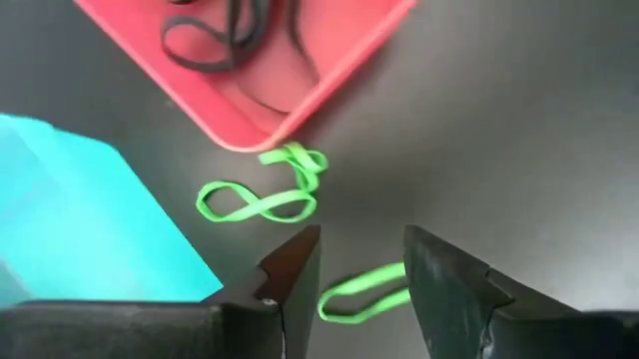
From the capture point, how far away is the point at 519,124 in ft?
0.657

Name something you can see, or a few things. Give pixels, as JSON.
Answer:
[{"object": "green rubber band", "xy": [364, 293]}]

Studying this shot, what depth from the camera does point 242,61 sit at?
202mm

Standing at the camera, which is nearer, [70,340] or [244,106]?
[70,340]

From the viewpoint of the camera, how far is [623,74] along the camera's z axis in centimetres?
19.5

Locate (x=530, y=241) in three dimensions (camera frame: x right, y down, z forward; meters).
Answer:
(0.135, 0.038, 0.207)

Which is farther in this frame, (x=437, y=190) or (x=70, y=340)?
(x=437, y=190)

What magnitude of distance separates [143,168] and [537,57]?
0.260m

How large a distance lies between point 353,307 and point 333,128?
0.393 ft

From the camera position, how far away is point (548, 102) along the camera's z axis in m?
0.198

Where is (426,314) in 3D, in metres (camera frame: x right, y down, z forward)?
(0.028, 0.035, 0.087)

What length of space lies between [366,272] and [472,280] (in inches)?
5.94

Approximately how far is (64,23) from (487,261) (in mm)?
315

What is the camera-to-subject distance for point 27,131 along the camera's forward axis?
18.1 cm

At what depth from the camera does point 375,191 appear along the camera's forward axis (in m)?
0.208

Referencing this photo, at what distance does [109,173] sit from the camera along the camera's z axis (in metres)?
0.205

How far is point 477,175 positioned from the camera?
0.670ft
